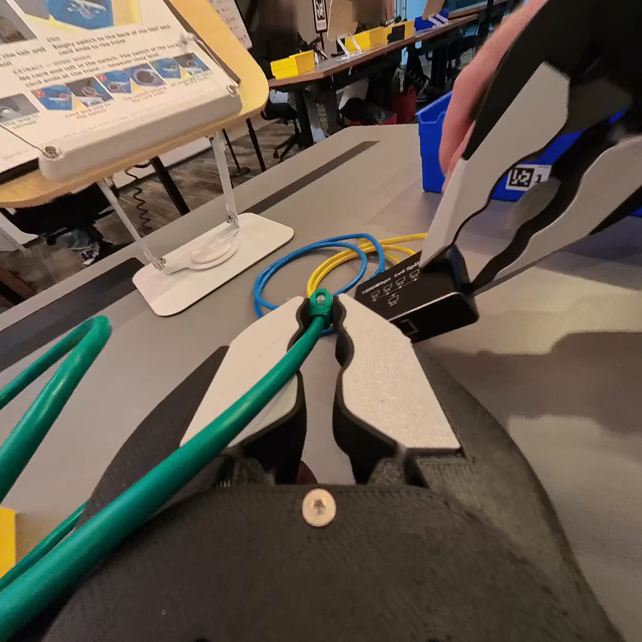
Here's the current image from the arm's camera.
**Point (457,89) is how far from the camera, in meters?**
Estimated at 0.15 meters.

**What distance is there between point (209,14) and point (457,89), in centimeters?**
~38 centimeters

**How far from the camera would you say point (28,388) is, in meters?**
It's 0.30 meters away.

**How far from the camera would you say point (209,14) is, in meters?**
It's roughly 0.33 meters from the lens.

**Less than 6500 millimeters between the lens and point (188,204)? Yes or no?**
yes

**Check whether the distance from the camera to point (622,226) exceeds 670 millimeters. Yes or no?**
no

